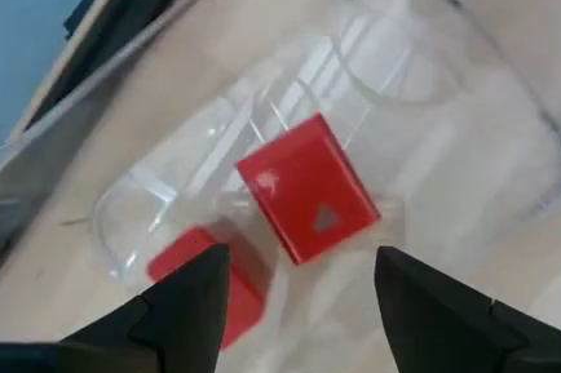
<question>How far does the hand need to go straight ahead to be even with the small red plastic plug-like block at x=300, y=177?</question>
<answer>Looks like 3.1 in.</answer>
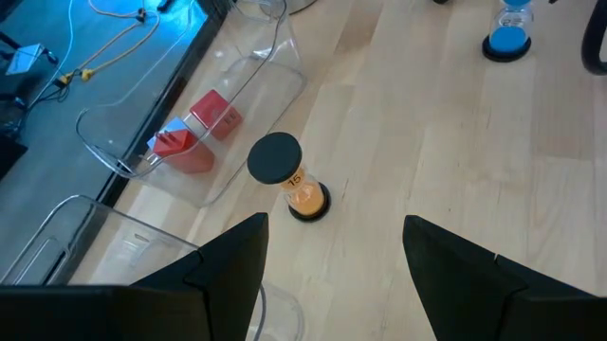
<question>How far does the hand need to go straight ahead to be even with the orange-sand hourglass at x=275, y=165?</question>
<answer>Looks like 5.4 in.</answer>
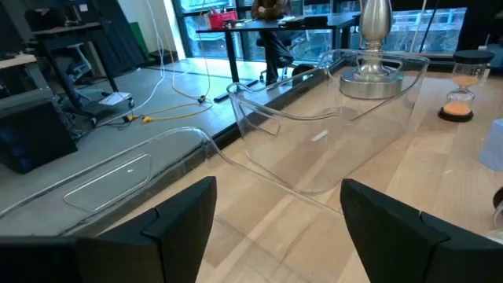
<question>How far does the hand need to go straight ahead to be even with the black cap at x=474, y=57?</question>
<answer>Looks like 11.0 in.</answer>
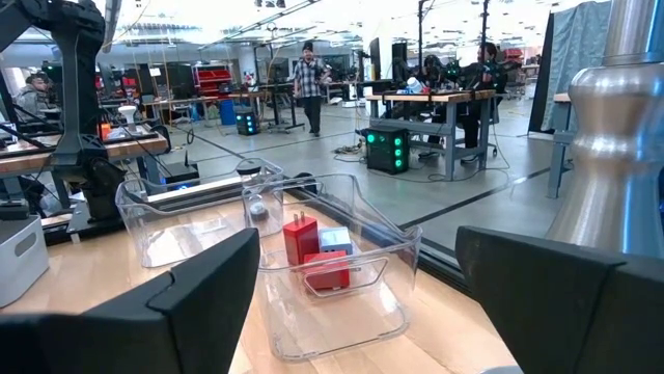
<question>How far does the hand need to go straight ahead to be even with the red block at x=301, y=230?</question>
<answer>Looks like 12.7 in.</answer>
